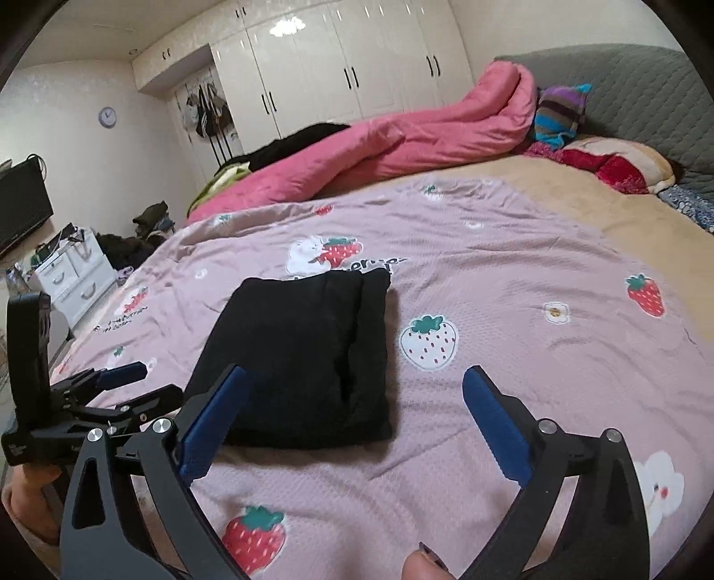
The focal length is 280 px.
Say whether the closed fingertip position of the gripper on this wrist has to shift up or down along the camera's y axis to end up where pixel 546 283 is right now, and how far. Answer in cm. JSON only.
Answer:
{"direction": "up", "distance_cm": 4.8}

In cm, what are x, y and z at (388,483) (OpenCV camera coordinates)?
(2.4, 13.5, 15.9)

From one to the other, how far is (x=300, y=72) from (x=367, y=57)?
63.3 cm

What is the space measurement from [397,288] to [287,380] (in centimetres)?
19.6

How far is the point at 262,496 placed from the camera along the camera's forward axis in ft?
0.54

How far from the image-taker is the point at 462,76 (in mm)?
1895

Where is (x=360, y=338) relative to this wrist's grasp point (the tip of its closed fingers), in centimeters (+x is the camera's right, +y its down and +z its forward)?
(0.4, 0.7, 13.0)

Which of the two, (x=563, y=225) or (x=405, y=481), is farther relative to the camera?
(x=563, y=225)

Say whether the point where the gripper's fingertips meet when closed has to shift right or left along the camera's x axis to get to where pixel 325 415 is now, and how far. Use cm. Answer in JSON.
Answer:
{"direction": "left", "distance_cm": 2.2}

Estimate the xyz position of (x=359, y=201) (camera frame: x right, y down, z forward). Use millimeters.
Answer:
(11, -240, 691)

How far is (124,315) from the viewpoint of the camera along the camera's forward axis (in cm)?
53.2

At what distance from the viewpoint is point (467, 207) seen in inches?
20.02

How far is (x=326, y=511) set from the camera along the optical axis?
0.15 meters

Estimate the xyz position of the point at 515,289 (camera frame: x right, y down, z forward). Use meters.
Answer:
(0.189, -0.004, 0.284)

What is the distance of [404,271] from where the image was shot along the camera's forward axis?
37.2 centimetres

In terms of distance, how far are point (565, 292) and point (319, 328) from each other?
285 mm

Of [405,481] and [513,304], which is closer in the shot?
[405,481]

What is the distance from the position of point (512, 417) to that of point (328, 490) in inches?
6.20

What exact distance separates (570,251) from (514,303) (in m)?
0.14

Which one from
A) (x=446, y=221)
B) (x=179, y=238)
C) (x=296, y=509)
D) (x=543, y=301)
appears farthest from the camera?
(x=179, y=238)

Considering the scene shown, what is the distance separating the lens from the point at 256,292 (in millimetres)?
350

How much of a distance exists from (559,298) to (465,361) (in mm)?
146

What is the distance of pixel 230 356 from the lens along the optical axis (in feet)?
0.80

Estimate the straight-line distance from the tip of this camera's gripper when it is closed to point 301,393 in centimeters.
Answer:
8.6

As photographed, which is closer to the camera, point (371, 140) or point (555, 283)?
point (555, 283)

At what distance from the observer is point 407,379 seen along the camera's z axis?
239 millimetres

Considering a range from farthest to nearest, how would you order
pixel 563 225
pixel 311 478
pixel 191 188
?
1. pixel 191 188
2. pixel 563 225
3. pixel 311 478
